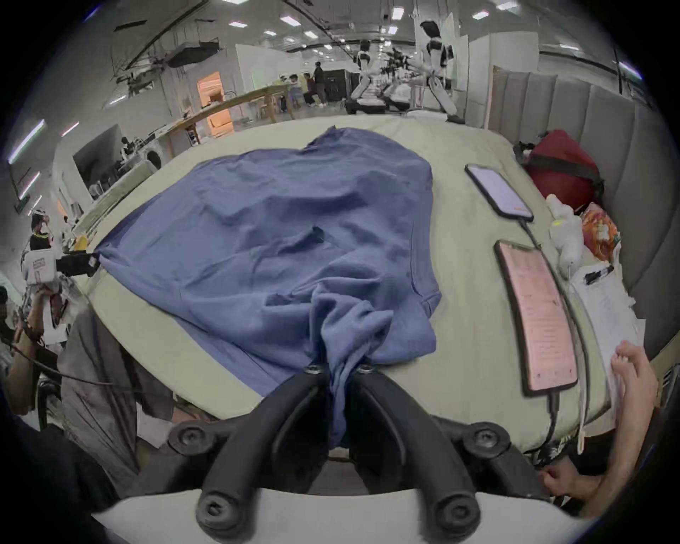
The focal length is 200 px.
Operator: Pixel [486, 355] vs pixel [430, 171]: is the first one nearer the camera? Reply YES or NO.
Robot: YES.
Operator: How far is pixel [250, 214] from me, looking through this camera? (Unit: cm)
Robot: 23.2 cm.
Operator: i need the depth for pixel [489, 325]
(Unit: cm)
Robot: 13.3 cm.
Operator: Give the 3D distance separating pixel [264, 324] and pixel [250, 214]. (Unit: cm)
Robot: 16.6 cm.
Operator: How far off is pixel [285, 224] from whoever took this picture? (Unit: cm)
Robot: 22.1 cm.
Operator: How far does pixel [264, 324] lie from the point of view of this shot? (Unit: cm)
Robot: 12.3 cm.
